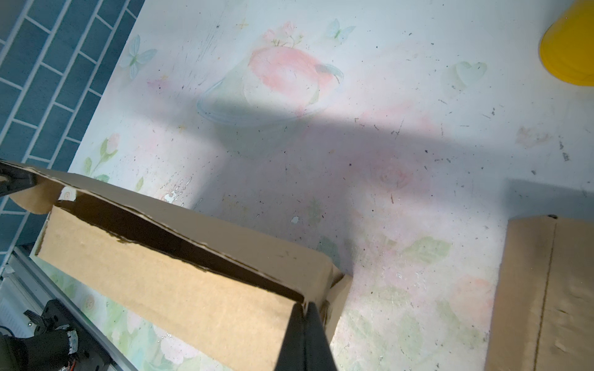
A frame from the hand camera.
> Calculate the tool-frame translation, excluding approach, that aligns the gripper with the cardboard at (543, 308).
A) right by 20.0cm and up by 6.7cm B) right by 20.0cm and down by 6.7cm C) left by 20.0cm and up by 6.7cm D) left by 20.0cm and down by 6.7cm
B
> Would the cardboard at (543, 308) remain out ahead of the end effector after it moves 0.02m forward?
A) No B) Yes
B
